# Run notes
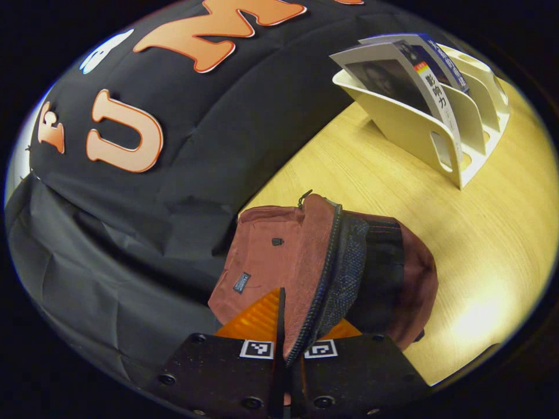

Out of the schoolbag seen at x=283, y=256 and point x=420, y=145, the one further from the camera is the schoolbag seen at x=283, y=256.
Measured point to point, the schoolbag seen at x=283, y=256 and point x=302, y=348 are 25.0 centimetres apart.
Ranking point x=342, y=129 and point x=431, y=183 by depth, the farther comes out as point x=342, y=129.
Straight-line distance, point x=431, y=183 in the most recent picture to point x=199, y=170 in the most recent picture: 59.9 centimetres.
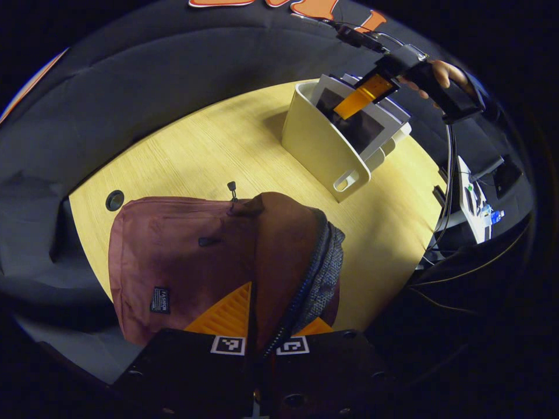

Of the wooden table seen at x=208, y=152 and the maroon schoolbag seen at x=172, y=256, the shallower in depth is the maroon schoolbag.
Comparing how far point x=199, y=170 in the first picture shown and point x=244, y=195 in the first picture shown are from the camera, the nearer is point x=199, y=170 in the first picture shown.
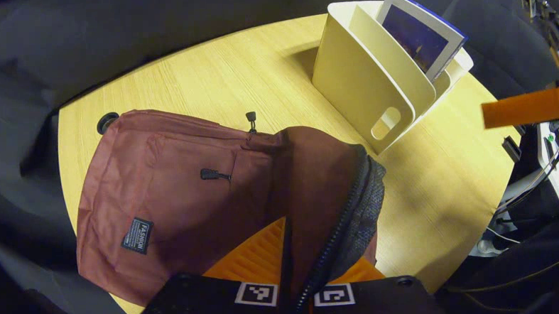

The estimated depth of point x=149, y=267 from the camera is 19.4 centimetres.
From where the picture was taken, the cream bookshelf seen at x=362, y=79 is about 32.3 centimetres away.
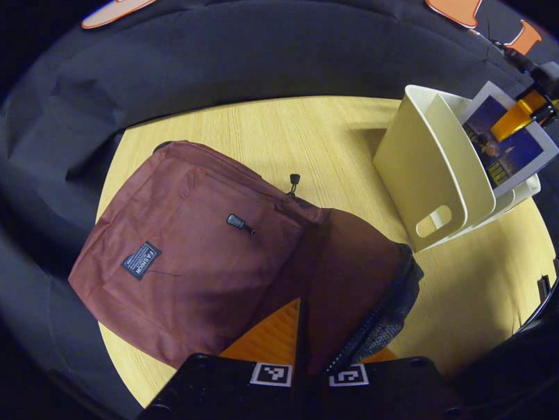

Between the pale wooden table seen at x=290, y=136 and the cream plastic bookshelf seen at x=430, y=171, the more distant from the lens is the pale wooden table.
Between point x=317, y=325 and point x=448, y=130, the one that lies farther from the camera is point x=448, y=130.
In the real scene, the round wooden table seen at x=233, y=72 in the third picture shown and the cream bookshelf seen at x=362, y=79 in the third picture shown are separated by 26.6 centimetres, point to point.
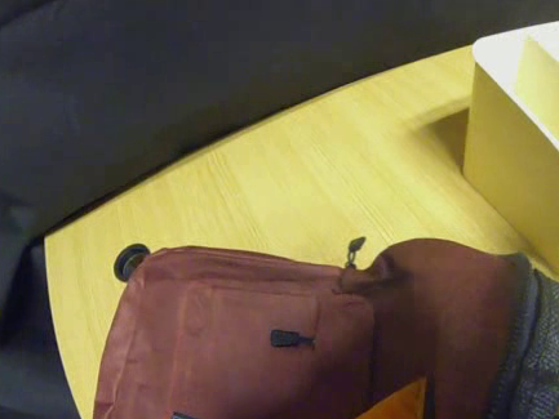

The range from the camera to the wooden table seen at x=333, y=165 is 51.6 centimetres.
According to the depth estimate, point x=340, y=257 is 43.7 centimetres from the camera.
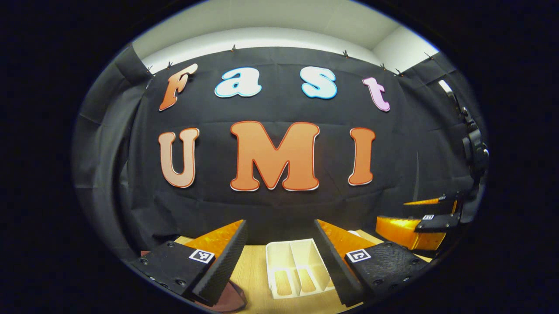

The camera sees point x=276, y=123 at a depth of 48.3 centimetres.
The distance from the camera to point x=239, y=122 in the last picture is 47.6 centimetres.
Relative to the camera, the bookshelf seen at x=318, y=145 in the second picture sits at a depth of 34.6 centimetres.
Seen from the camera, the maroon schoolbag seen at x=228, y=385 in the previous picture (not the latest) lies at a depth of 29.7 centimetres.
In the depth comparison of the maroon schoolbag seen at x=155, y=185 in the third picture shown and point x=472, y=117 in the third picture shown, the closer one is the maroon schoolbag seen at x=155, y=185 in the third picture shown.
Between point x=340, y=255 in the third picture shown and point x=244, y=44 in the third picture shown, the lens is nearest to point x=340, y=255 in the third picture shown.
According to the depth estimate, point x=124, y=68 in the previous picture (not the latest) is 37.1 centimetres from the camera.
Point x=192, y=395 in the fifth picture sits 29.4 centimetres from the camera.
